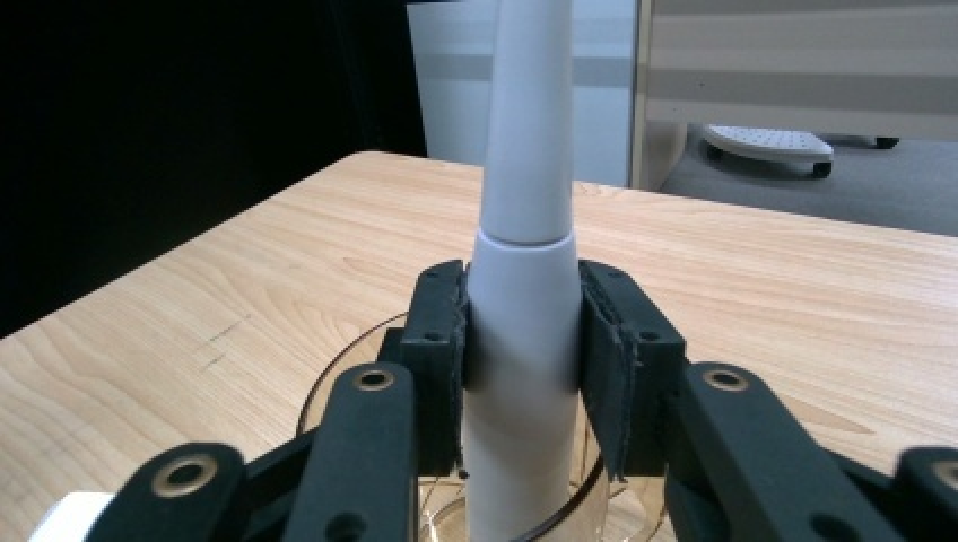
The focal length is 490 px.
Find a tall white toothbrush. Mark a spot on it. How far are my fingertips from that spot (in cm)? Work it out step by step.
Where the fingertips would meet: pixel (516, 299), depth ≈ 11.2 cm
Tall white toothbrush: pixel (523, 287), depth ≈ 8.6 cm
Forward = object depth - fingertip depth = 8.6 - 11.2 = -2.6 cm
Right of the fingertips ≈ -0.1 cm
Down from the fingertips ≈ -0.4 cm
Total distance = √(forward² + right² + down²) = √((-2.6)² + (-0.1)² + (-0.4)²) = 2.6 cm
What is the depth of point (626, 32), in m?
1.144
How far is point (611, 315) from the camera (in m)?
0.085
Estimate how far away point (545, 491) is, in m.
0.101
